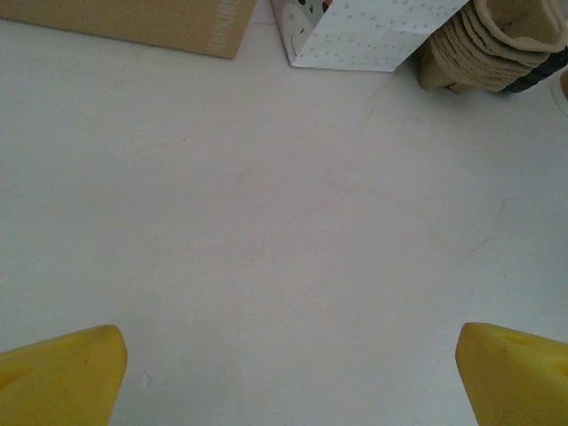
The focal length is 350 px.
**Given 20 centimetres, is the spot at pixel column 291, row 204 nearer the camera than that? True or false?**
false

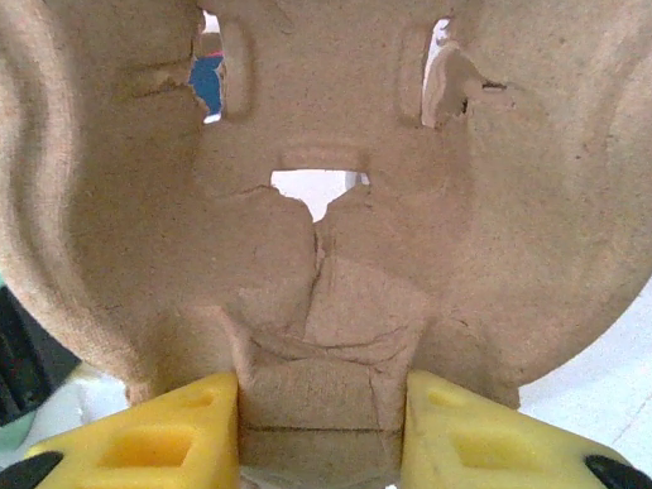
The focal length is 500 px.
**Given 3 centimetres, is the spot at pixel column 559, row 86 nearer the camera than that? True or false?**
false

